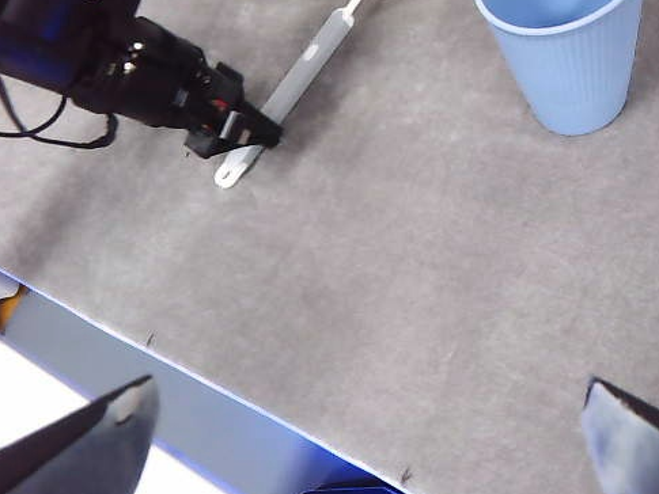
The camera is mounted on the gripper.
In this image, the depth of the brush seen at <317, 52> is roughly 0.487m.
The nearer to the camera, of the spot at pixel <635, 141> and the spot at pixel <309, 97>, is the spot at pixel <635, 141>.
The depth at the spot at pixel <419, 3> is 0.477m.
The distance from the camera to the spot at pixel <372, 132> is 0.445m.
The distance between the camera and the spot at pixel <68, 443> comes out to 0.098m.
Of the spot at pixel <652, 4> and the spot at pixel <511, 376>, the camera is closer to the spot at pixel <511, 376>.
